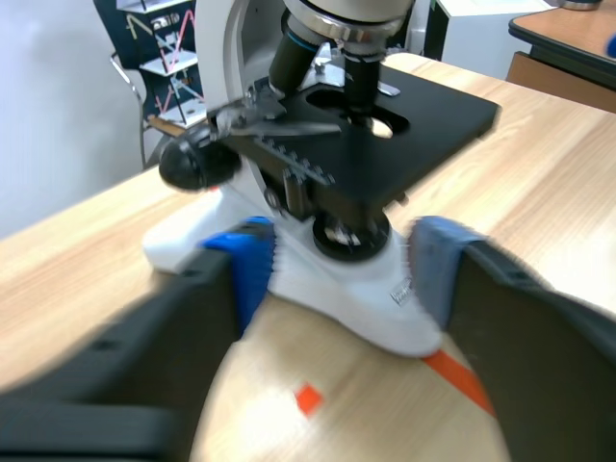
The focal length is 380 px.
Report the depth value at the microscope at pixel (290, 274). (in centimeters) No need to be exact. approx. 33cm
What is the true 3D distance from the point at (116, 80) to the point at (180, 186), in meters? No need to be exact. approx. 1.32m
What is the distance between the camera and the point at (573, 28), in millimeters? approx. 825mm
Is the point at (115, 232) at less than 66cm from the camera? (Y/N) Y
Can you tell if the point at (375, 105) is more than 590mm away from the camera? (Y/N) N
